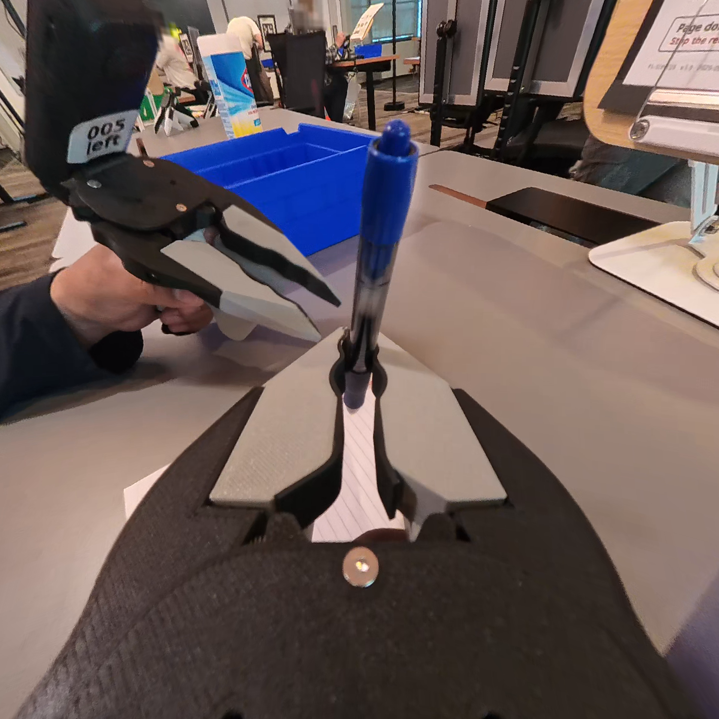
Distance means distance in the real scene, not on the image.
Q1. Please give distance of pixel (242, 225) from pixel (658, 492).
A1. 30 centimetres.

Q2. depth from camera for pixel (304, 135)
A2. 48 centimetres.

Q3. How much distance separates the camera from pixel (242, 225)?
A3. 21 centimetres.

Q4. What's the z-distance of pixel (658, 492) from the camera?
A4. 17 centimetres.

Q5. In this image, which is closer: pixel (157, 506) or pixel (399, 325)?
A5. Pixel (157, 506).

